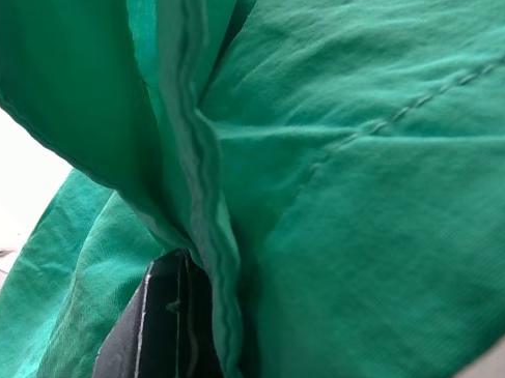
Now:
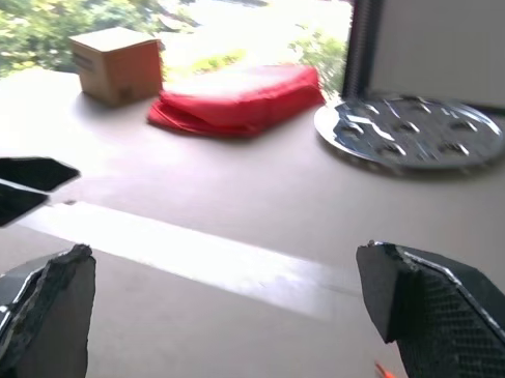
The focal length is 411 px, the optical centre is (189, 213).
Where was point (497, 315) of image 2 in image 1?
on the gripper
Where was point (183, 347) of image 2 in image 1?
out of view
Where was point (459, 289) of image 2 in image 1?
on the gripper
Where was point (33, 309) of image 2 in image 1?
on the gripper
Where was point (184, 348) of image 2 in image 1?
out of view
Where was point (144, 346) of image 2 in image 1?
out of view
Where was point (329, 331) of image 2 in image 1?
out of view
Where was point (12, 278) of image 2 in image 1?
on the gripper
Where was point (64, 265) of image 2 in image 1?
on the gripper
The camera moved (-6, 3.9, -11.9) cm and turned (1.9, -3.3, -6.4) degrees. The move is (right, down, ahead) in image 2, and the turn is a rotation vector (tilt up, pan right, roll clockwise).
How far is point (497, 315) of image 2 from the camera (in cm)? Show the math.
In image 1: it moves with the camera, so can't triangulate
Depth by eye ≈ 6.3 cm
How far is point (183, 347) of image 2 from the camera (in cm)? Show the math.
In image 1: out of view, so can't triangulate
Depth by eye ≈ 27.3 cm
